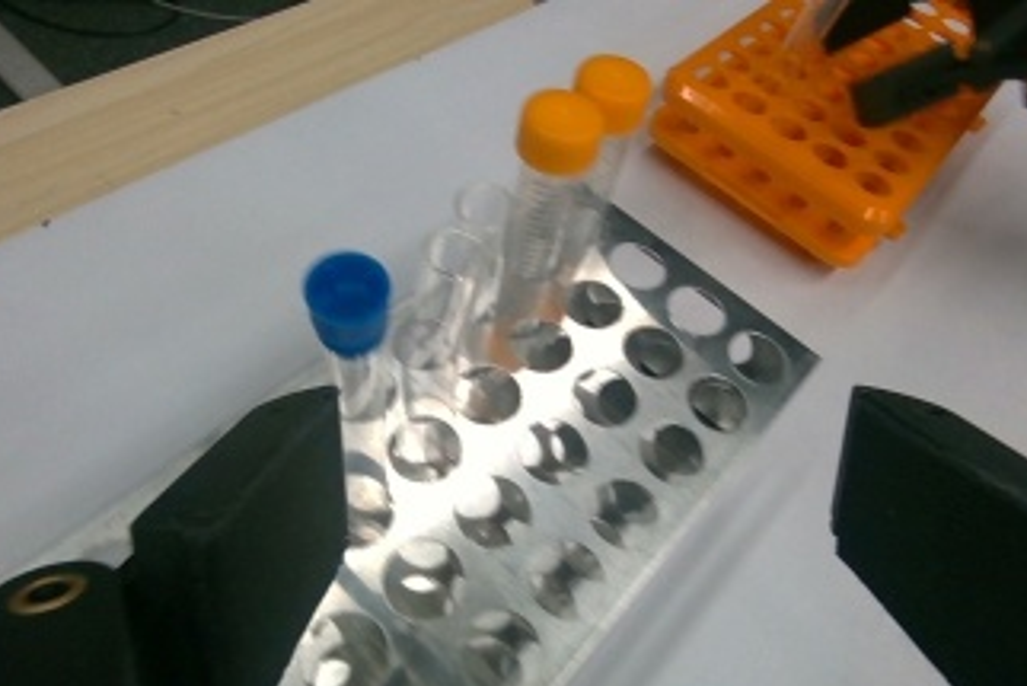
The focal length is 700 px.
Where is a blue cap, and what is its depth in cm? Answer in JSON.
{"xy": [349, 288], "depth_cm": 13.2}
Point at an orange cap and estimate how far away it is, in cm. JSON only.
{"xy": [559, 135], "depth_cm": 16.7}
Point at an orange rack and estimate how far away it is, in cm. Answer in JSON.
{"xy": [757, 126], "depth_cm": 31.4}
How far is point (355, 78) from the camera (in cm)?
38.6
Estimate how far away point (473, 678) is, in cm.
15.0
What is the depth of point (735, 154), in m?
0.338
